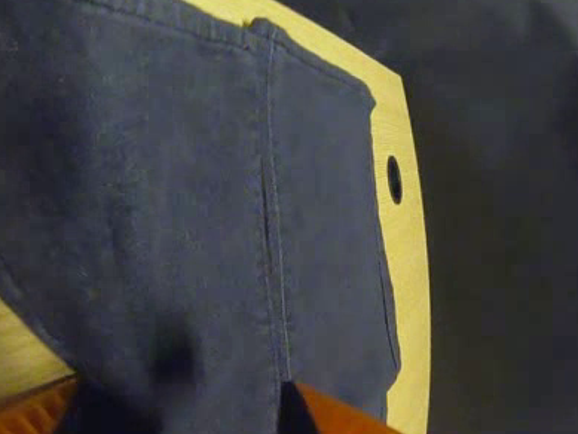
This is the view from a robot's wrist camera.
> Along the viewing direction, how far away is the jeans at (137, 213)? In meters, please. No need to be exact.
Around 0.16 meters.
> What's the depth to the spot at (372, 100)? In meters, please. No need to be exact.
Around 0.46 meters.
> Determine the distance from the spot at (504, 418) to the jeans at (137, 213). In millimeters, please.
Around 703 millimeters.
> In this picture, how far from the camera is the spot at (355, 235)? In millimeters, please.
Around 380 millimeters.
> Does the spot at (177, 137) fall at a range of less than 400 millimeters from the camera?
Yes.
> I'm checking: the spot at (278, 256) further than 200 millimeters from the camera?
Yes.
